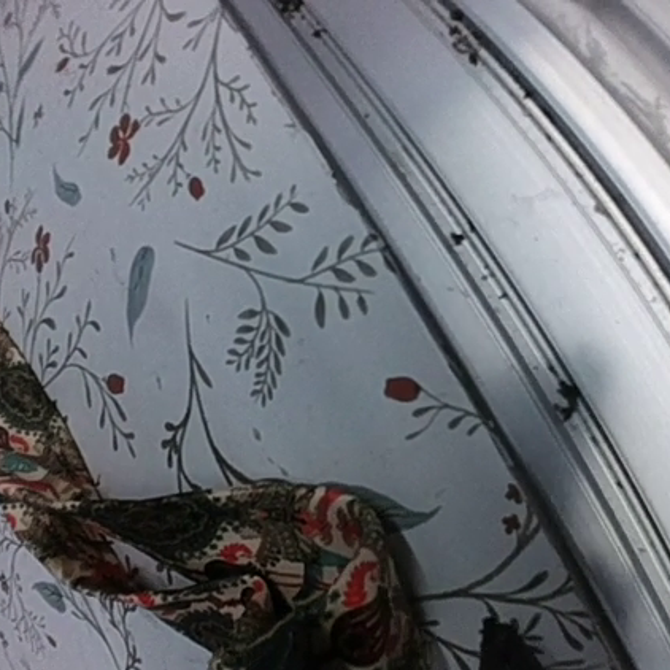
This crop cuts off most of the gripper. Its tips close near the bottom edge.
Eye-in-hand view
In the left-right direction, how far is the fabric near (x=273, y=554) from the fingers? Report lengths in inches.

Left 1.2 in

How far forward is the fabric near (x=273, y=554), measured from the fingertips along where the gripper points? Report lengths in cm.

3.3 cm

